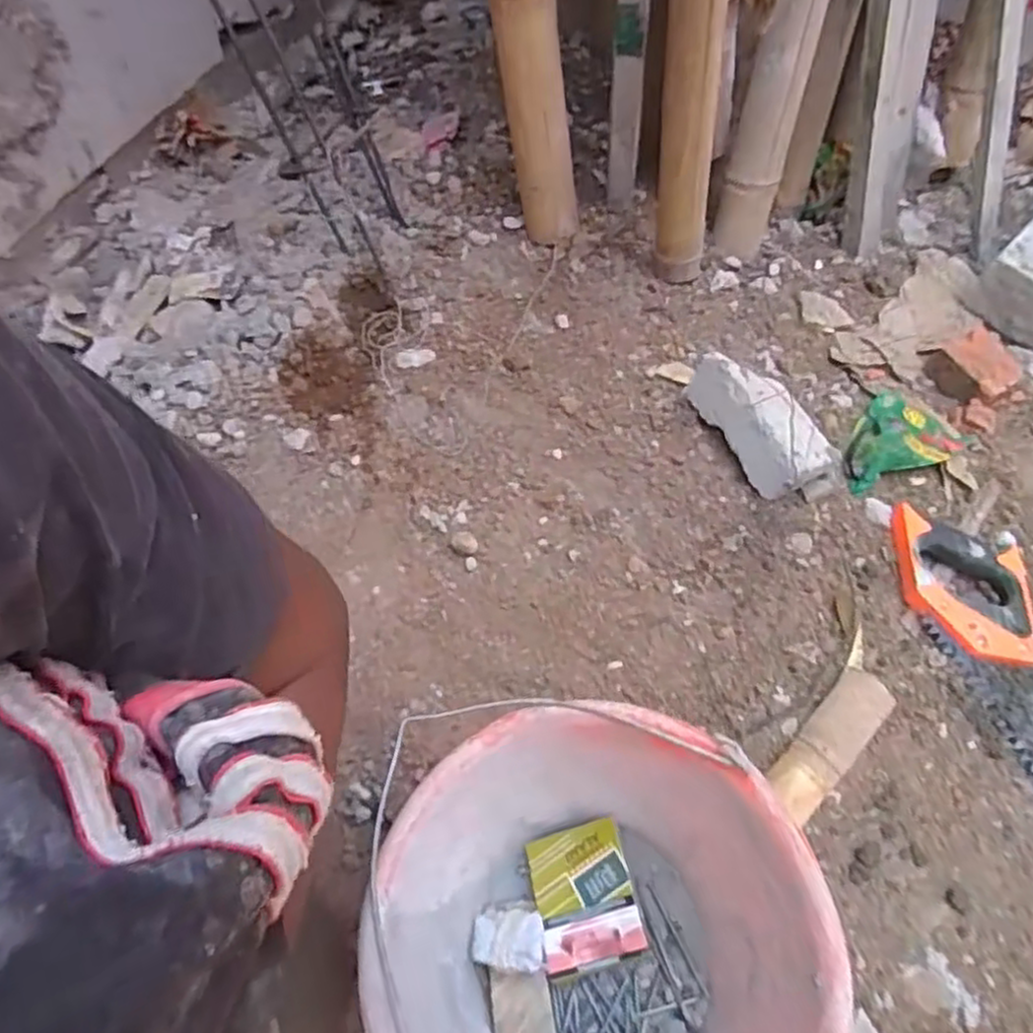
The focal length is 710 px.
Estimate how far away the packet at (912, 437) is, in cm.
71.9
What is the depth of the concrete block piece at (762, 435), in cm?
70.7
